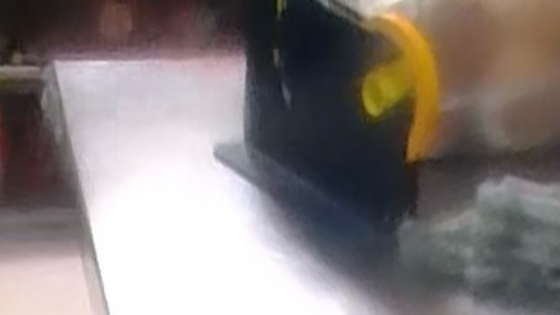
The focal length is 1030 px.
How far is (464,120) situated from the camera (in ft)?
2.496

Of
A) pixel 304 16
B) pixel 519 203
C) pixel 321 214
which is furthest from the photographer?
pixel 321 214

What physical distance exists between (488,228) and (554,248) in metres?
0.042

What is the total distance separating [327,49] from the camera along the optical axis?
706 mm

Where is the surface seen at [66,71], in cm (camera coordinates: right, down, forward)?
(-17.8, -7.2, 89.1)

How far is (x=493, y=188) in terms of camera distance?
64.1 centimetres

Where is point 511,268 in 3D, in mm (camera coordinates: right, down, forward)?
(140, 67, 616)

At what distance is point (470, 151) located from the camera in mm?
777

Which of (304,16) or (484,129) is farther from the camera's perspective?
(484,129)

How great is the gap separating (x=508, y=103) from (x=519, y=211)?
16.5cm

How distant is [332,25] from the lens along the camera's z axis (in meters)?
0.684

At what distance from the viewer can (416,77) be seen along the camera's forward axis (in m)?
0.596

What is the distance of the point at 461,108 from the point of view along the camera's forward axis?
2.466ft

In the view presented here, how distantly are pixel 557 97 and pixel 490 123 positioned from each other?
5.7 cm

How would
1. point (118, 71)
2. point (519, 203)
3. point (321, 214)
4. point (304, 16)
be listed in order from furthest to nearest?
point (118, 71) → point (321, 214) → point (304, 16) → point (519, 203)

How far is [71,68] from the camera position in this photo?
889mm

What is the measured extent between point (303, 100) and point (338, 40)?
0.071 meters

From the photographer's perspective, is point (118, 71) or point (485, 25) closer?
point (485, 25)

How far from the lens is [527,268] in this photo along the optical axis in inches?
24.30

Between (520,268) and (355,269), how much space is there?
14.2 cm

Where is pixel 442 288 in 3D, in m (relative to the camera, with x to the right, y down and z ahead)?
(0.099, 0.080, 0.623)

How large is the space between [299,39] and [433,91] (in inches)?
5.60
